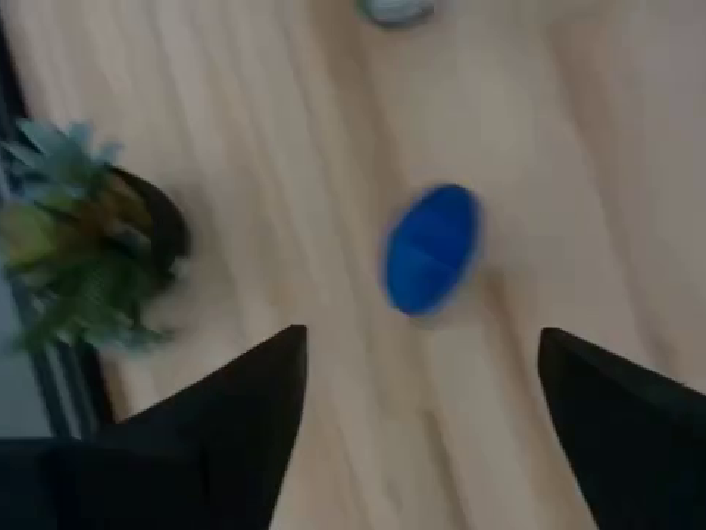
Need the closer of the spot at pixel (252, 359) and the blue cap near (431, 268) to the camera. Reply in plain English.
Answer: The spot at pixel (252, 359) is closer.
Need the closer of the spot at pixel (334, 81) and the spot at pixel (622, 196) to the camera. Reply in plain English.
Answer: The spot at pixel (622, 196) is closer.
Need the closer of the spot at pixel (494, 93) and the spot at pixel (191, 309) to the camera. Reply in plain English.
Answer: The spot at pixel (494, 93) is closer.
